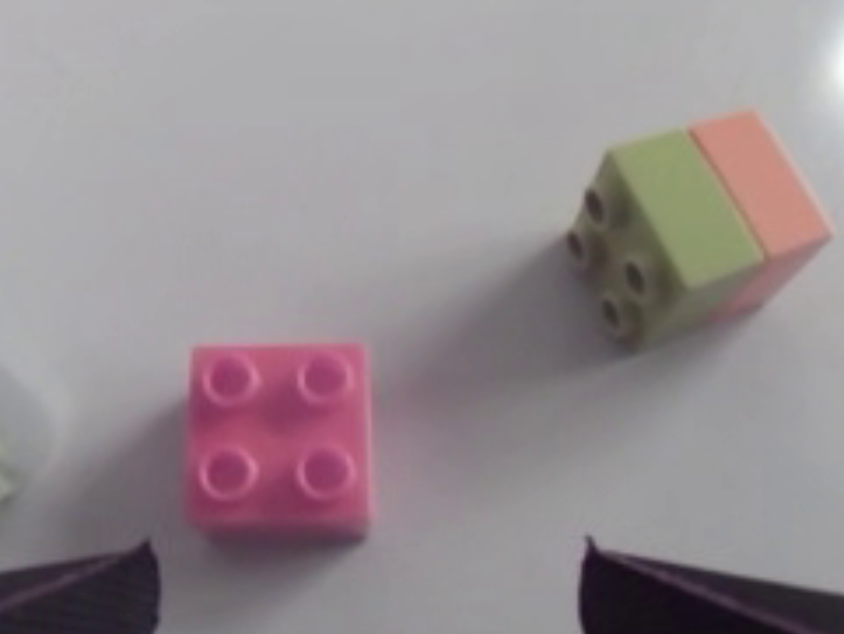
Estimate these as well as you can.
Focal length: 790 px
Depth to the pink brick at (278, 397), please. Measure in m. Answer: 0.133m.
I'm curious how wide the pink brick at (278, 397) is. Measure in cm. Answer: 3.0cm.
